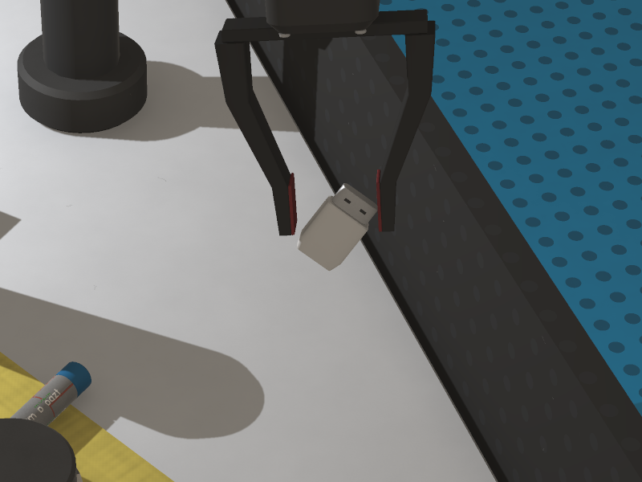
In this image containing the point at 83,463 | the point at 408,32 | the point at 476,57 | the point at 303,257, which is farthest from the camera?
the point at 476,57

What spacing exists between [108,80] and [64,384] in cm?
28.6

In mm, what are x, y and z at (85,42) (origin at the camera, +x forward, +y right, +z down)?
(1405, -160, -135)

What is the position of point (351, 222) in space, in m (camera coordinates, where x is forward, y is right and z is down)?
(0.968, 0.014, -0.008)

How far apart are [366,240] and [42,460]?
0.417m

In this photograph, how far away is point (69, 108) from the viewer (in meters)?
1.416

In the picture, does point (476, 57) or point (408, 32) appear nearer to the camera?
point (408, 32)

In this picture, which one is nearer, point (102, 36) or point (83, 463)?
point (83, 463)

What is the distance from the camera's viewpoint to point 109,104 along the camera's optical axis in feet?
4.662

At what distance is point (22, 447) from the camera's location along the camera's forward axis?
1.017 meters

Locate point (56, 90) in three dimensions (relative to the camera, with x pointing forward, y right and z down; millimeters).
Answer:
(1413, -181, -103)

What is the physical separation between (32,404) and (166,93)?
345mm

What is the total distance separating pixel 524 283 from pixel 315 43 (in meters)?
0.334

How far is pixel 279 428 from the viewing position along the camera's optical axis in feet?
3.999

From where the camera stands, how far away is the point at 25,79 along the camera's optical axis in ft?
4.678

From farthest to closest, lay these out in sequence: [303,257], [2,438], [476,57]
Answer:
[476,57], [303,257], [2,438]

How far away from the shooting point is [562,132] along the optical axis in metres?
2.854

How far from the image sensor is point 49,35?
1.411 m

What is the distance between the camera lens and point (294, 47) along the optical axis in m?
1.454

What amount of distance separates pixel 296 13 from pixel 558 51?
83.89 inches

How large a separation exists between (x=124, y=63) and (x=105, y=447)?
342 mm

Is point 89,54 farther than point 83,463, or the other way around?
point 89,54

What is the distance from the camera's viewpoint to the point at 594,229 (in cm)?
269.2
